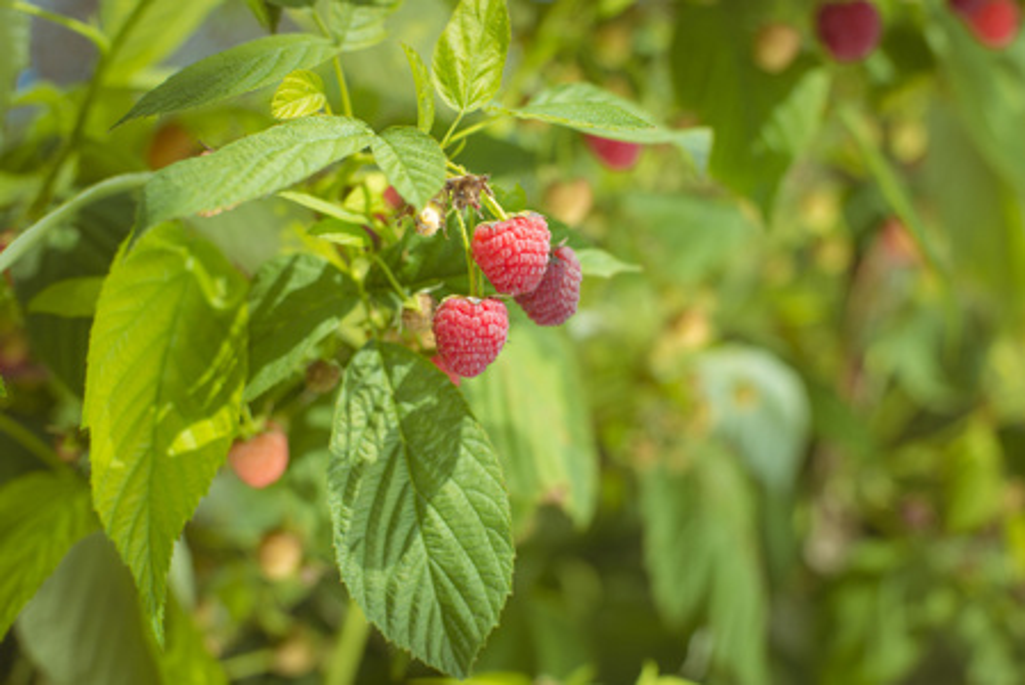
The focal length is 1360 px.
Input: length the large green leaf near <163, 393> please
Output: About 0.107 meters
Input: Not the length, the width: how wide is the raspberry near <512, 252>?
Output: About 0.019 meters
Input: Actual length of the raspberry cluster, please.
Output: About 0.043 meters
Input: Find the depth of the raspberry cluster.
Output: About 0.326 meters
